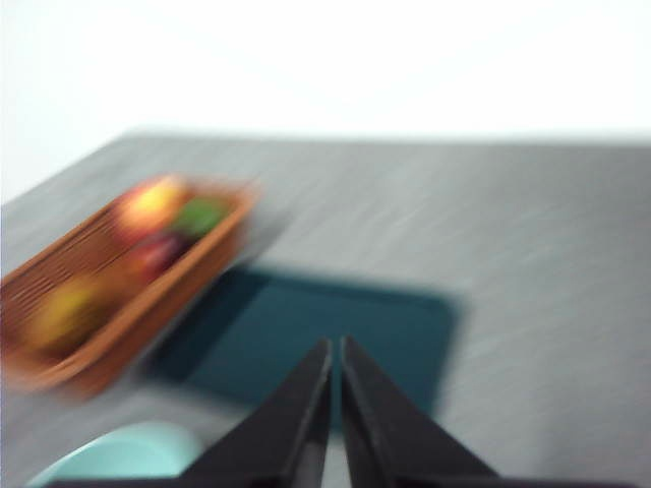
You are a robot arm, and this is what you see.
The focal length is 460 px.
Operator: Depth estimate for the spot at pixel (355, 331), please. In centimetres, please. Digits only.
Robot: 41.4
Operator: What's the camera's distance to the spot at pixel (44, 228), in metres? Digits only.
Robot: 0.678
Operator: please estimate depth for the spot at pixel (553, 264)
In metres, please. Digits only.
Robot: 0.446
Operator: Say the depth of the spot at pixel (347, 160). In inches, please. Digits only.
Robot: 27.1
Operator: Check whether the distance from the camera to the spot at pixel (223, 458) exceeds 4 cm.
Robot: yes
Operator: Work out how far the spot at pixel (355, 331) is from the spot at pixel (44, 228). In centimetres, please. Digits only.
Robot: 52.7
